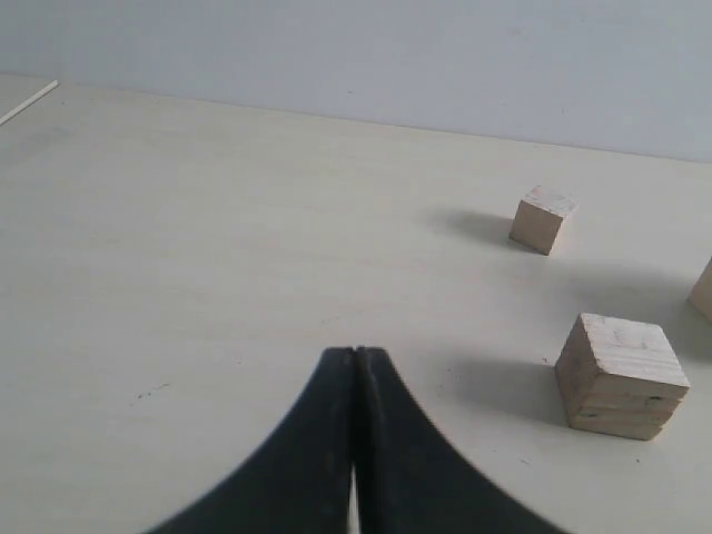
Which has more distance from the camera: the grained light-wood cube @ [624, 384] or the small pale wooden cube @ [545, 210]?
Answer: the small pale wooden cube
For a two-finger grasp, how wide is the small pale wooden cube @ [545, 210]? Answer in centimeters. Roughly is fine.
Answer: around 4 centimeters
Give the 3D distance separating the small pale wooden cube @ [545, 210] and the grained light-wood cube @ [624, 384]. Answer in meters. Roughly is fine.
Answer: around 0.19 meters
